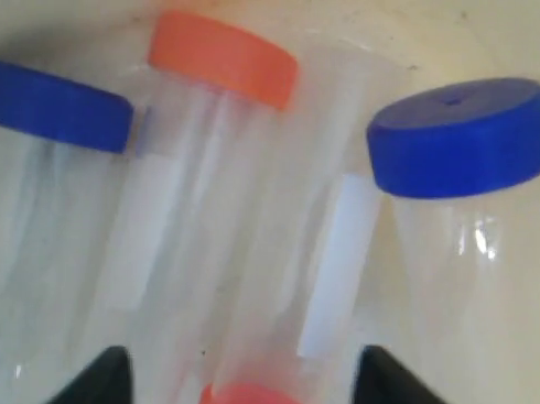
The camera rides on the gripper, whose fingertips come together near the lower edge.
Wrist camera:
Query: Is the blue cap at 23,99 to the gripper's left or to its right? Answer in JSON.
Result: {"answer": "left"}
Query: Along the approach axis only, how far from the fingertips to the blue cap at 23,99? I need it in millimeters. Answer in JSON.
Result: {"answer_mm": 14}
